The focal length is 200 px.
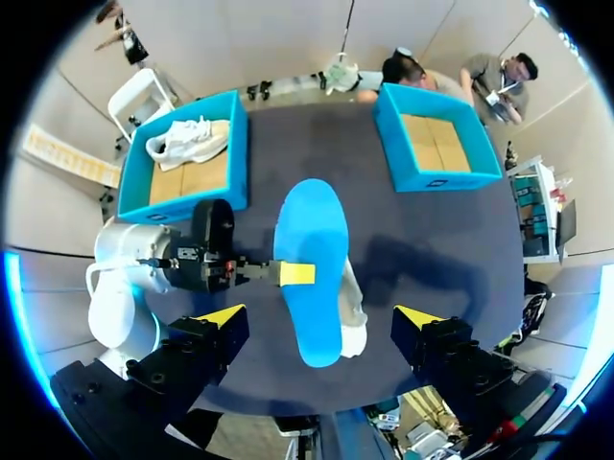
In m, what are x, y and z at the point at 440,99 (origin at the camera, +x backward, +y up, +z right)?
(-0.471, 0.457, 0.401)

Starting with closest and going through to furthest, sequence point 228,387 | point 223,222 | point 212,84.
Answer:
1. point 223,222
2. point 228,387
3. point 212,84

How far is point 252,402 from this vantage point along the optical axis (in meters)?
0.433

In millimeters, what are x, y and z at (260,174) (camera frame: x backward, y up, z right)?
(-518, 166, -165)

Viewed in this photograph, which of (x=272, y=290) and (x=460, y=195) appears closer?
(x=272, y=290)

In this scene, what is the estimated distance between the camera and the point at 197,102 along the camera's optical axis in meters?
0.384

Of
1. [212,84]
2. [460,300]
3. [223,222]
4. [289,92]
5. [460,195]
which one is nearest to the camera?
[223,222]

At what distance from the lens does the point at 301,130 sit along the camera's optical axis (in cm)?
54.3

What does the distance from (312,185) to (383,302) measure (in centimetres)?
38.9

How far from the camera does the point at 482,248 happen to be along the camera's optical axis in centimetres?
54.3

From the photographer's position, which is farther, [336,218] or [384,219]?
[384,219]

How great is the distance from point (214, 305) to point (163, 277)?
12.59 inches

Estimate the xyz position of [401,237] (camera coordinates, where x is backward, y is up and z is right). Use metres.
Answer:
(-0.525, -0.004, 0.221)

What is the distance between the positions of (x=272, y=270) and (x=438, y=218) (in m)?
0.537

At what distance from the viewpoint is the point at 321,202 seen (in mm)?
249

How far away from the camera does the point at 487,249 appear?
545 millimetres

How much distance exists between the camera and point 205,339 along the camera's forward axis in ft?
0.210

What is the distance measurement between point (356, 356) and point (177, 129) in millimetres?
805

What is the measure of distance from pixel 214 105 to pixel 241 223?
34.7cm

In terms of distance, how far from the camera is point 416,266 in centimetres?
51.8

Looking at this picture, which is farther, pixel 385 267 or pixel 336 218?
pixel 385 267

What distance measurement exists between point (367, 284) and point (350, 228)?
15.1cm

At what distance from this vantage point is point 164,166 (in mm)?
469
